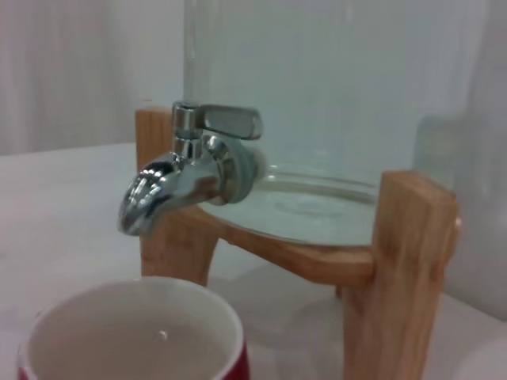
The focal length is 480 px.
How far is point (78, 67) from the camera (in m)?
0.88
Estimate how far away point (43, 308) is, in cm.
33.7
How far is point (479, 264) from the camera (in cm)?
37.4
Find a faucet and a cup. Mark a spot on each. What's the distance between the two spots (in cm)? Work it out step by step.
Faucet: at (194, 169), depth ~ 20.8 cm
Cup: at (131, 341), depth ~ 21.4 cm
Gap across the image ~ 8.1 cm
Depth gap = 21.4 - 20.8 = 0.6 cm
Straight-line distance = sqrt(gap across the image**2 + depth gap**2) = sqrt(8.1**2 + 0.6**2) = 8.1 cm
